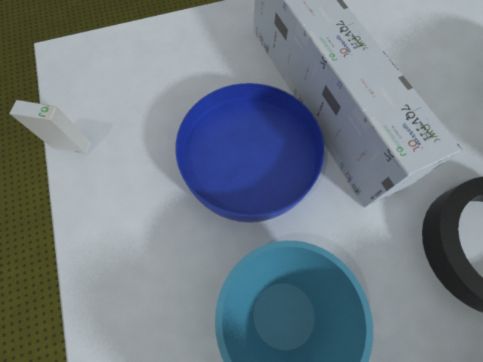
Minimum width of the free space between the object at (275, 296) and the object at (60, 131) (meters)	0.165
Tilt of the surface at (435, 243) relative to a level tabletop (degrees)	90
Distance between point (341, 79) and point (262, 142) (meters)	0.084
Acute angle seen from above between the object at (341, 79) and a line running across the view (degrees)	65
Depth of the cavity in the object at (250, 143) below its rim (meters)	0.021
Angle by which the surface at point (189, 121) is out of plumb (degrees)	3
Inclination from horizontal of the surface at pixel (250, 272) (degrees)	66
